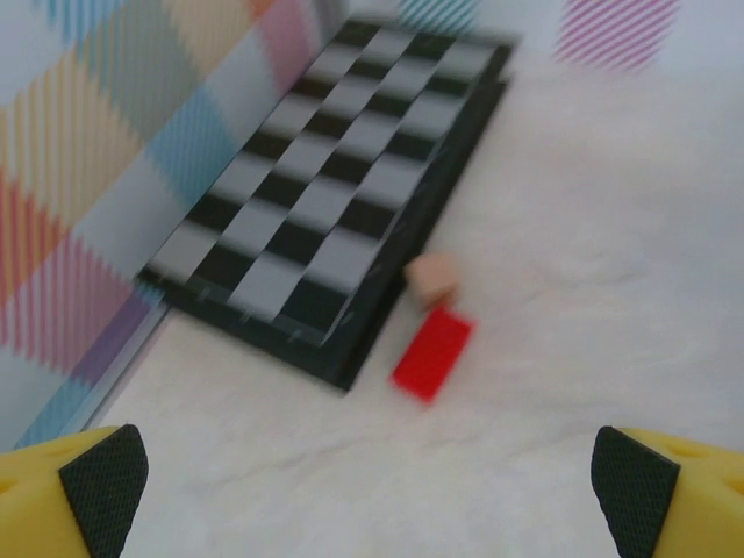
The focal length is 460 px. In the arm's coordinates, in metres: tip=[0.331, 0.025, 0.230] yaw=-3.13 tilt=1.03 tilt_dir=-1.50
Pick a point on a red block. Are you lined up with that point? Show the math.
Red block: pixel (433, 352)
Going straight down, the gripper lands at: (403, 531)
Gap right in the image ≈ 0.026 m
Gap up in the image ≈ 0.104 m
Image right, in the arm's axes = (cos(yaw), sin(yaw)) = (cos(-3.13), sin(-3.13)) = (-1.000, -0.012)
Image up, in the arm's axes = (-sin(yaw), cos(yaw)) = (0.012, -1.000)
Move = gap right · image right + gap up · image up = 0.026 · (-1.000, -0.012) + 0.104 · (0.012, -1.000) = (-0.025, -0.104) m
Goal = tip + move = (0.331, 0.025) + (-0.025, -0.104) = (0.306, -0.079) m
Distance to move = √((-0.025)² + (-0.104)²) = 0.107 m
Lined up (within 0.02 m)? 0.107 ≥ 0.02, so no
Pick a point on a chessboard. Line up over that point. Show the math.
Chessboard: pixel (326, 197)
Going straight down, the gripper lands at: (403, 531)
Gap right in the image ≈ -0.046 m
Gap up in the image ≈ 0.230 m
Image right, in the arm's axes = (cos(yaw), sin(yaw)) = (cos(-3.13), sin(-3.13)) = (-1.000, -0.012)
Image up, in the arm's axes = (-sin(yaw), cos(yaw)) = (0.012, -1.000)
Move = gap right · image right + gap up · image up = -0.046 · (-1.000, -0.012) + 0.230 · (0.012, -1.000) = (0.049, -0.229) m
Goal = tip + move = (0.331, 0.025) + (0.049, -0.229) = (0.380, -0.204) m
Distance to move = √(0.049² + (-0.229)²) = 0.234 m
Lined up before the move (within 0.02 m)? 0.234 ≥ 0.02, so no
